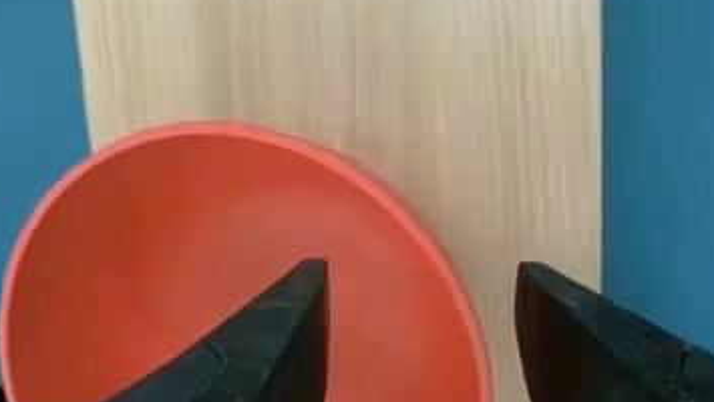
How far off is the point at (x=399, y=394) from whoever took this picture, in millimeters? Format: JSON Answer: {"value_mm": 230}
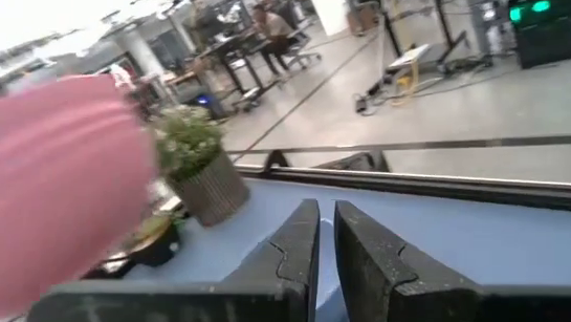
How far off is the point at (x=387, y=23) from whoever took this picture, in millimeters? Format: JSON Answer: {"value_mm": 3351}
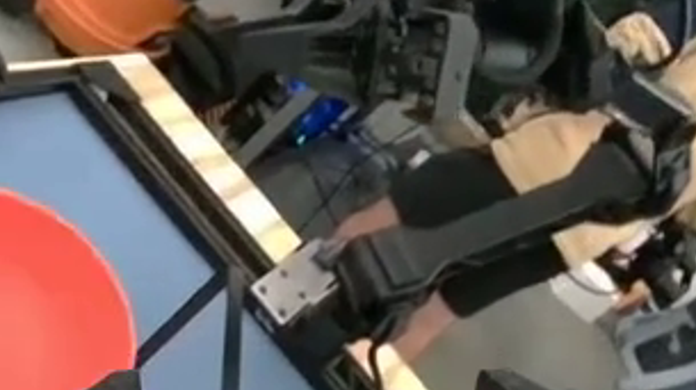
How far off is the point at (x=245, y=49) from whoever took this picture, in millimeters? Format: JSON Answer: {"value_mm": 403}
